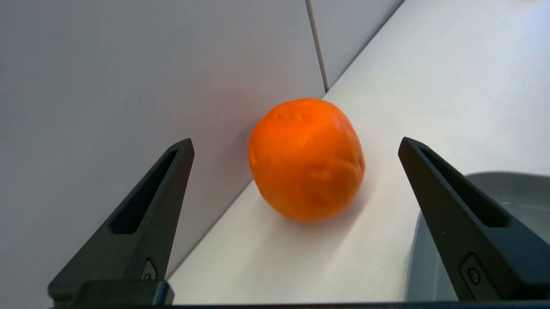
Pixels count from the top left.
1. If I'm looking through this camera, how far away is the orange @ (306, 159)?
0.154 m
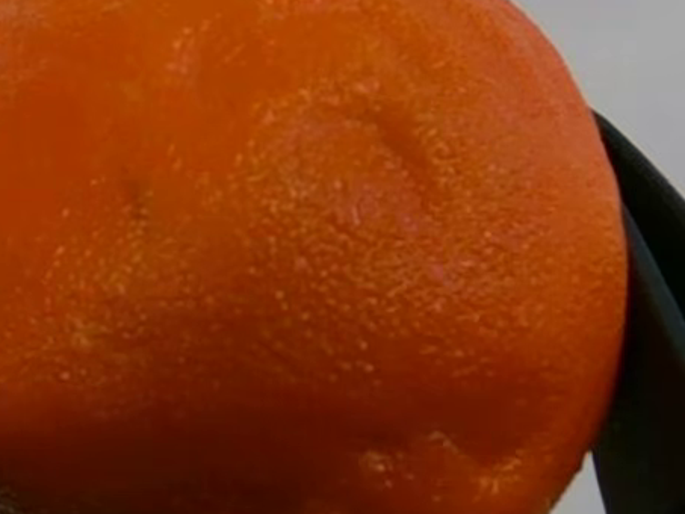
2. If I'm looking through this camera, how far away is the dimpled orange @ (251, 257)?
0.068 m
